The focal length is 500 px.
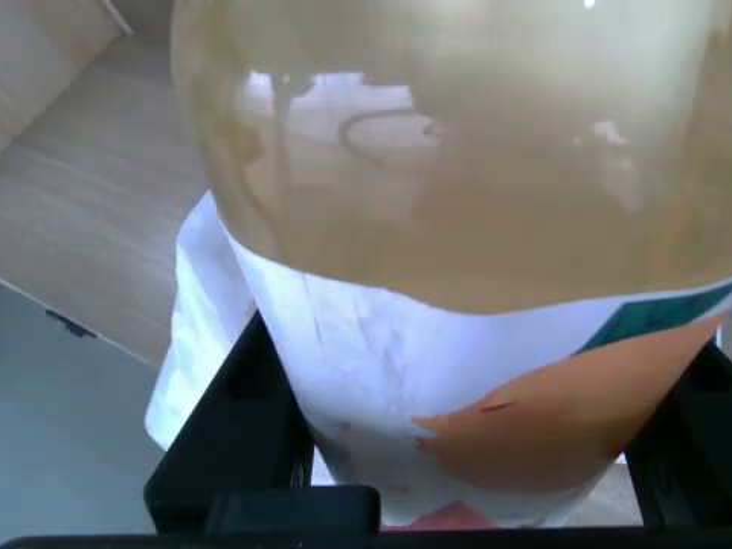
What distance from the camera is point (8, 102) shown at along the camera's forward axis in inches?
22.96

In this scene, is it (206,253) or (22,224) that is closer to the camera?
(206,253)

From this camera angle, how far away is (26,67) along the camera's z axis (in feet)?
1.913

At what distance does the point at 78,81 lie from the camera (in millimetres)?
643

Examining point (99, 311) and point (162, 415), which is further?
point (99, 311)

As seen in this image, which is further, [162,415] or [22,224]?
[22,224]

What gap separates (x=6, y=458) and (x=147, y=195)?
1042 mm

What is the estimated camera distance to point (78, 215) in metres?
0.519

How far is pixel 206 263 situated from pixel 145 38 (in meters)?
0.526

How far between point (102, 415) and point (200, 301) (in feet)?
3.751

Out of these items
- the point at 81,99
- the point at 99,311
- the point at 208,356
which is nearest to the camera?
the point at 208,356

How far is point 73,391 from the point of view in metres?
1.273

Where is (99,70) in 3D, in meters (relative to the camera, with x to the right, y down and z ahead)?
(-0.327, -0.253, 0.643)

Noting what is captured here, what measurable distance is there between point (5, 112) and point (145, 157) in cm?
18.4

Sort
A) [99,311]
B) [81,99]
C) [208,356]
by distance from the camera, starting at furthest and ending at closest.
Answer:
[81,99]
[99,311]
[208,356]

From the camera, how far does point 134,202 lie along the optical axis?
1.673 feet

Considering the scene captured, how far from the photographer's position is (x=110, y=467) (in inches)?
45.03

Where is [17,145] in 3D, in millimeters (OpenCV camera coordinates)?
(-395, -147, 600)

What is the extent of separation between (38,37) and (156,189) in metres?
0.245

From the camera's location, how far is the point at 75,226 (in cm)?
51.1

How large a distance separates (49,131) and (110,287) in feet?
0.870

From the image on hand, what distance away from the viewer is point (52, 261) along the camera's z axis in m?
0.493

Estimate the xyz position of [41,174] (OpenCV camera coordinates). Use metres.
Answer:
(-0.347, -0.108, 0.564)
